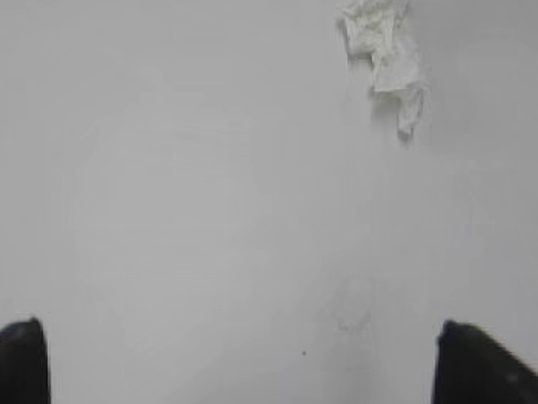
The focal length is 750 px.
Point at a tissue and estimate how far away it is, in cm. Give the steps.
Location: (374, 19)
Edge pixels: (348, 49), (414, 40)
Size in the image = sqrt((414 - 348)^2 + (49 - 40)^2) = 67 px
Physical size ≈ 3.3 cm
Distance = focal length * physical size / size in the image = 750 * 3.3 / 67 = 36.9 cm
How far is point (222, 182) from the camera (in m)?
0.384
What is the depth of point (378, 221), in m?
0.377
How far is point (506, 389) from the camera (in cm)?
9.4
